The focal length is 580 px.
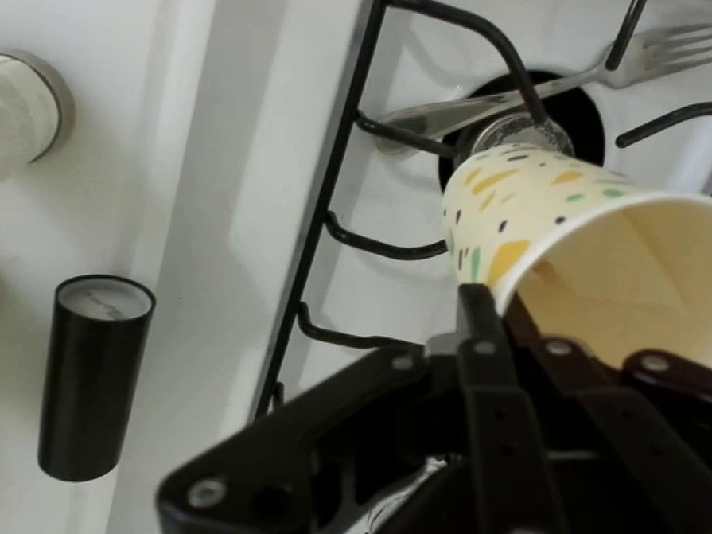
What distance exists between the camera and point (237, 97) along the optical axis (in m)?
0.289

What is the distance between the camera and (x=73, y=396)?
0.267m

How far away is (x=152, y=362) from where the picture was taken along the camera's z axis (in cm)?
34.5

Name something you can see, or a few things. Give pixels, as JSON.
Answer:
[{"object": "fork", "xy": [628, 59]}]

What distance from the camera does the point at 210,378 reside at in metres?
0.356

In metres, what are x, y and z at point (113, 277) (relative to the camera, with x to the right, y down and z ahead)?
(-0.114, 0.005, 0.280)

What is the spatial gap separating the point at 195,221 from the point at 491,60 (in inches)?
7.19

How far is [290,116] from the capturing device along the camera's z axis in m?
0.298

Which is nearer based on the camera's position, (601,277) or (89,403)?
(601,277)

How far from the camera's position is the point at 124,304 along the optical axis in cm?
26.6

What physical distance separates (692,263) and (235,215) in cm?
21.8

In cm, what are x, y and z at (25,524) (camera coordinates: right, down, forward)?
(-18.7, 14.5, 33.8)

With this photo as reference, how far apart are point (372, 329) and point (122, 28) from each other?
225 mm

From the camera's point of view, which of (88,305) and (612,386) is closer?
(612,386)

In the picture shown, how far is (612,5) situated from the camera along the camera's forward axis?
303 mm

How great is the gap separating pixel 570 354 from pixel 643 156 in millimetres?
274

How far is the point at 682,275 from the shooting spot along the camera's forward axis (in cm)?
19.5

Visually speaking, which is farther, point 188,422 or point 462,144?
point 188,422
